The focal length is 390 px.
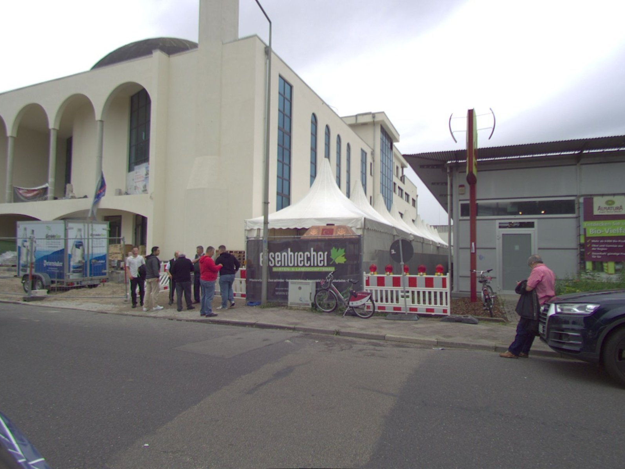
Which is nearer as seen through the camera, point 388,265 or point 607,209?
point 607,209

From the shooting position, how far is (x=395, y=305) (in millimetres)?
12217

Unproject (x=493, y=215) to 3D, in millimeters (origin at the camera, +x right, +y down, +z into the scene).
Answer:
(6401, -666, 13711)

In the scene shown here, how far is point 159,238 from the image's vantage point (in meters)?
20.3

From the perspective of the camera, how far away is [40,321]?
867 cm

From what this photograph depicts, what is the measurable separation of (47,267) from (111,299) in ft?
10.0

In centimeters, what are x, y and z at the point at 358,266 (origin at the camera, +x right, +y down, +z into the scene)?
(125, 85, 1059)

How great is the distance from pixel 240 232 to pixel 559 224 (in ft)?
42.6

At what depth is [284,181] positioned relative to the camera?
21631mm

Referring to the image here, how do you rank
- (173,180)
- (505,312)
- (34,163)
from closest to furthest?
(505,312)
(173,180)
(34,163)

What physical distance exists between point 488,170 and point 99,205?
20.0 meters

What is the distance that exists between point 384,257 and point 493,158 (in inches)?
205

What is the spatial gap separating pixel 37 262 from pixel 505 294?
55.4ft

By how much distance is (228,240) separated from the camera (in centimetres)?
1887

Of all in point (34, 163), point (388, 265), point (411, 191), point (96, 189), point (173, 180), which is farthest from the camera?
point (411, 191)

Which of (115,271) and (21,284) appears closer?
(21,284)

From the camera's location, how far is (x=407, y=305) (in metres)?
11.9

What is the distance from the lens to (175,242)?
66.3 feet

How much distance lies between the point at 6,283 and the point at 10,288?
152 mm

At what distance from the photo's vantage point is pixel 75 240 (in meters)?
12.4

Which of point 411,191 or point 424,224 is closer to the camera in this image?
point 424,224

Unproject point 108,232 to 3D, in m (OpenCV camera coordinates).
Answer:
(-7.94, -0.06, 15.25)

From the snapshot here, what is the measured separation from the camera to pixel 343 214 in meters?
14.9
